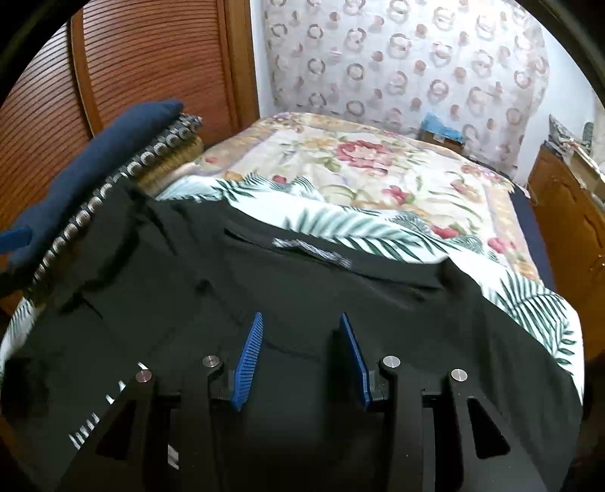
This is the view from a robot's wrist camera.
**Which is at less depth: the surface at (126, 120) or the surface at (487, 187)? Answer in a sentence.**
Pretty sure it's the surface at (126, 120).

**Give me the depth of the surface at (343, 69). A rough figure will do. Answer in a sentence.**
I'd estimate 127 centimeters.

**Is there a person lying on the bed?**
No, nobody is there.

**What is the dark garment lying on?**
It is lying on a bed covered with leaf-patterned and floral bedding.

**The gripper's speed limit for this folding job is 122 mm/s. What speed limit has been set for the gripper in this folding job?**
The speed limit is 122 mm/s.

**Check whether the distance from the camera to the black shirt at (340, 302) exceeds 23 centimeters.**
No.

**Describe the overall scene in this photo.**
A gripper with blue-tipped fingers is held over a dark garment spread out on a bed with floral and leaf-patterned bedding. Folded fabrics are stacked on the left beside a wooden panel. A patterned curtain hangs in the background, and wooden furniture stands on the right.

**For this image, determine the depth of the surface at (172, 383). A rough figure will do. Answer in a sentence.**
I'd say 7 centimeters.

